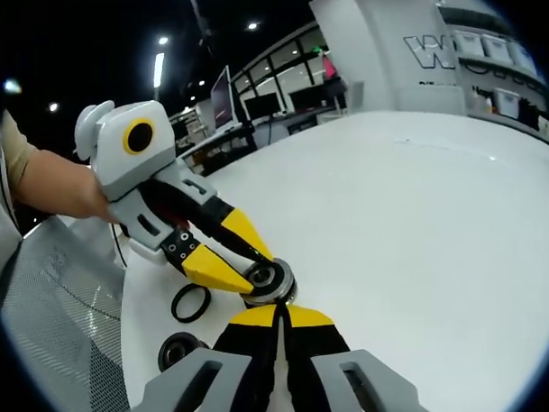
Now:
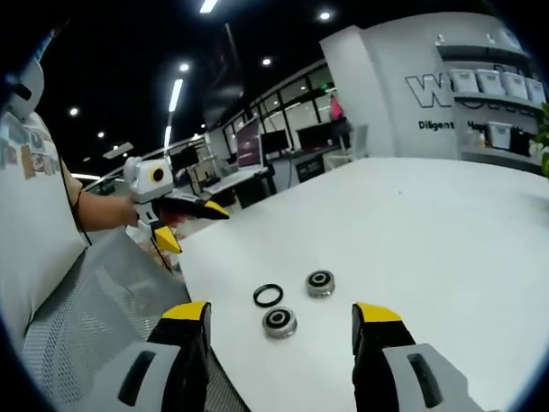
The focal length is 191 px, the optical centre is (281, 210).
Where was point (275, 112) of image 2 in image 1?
[267, 78]
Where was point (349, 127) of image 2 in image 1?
[343, 86]
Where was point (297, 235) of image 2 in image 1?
[260, 197]
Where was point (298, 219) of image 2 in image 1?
[268, 176]
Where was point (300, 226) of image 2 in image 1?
[267, 185]
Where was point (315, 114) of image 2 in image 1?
[309, 78]
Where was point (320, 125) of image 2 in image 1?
[313, 87]
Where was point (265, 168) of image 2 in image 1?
[239, 123]
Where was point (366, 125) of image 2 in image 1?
[362, 82]
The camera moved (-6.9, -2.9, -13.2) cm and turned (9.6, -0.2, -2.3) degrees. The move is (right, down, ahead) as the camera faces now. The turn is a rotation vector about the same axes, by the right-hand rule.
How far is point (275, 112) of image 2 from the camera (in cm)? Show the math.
In image 1: (267, 78)
Lens distortion: too large to triangulate
Estimated depth: about 386.9 cm
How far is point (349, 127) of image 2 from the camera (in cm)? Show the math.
In image 1: (343, 86)
Lens distortion: too large to triangulate
Estimated depth: about 203.0 cm
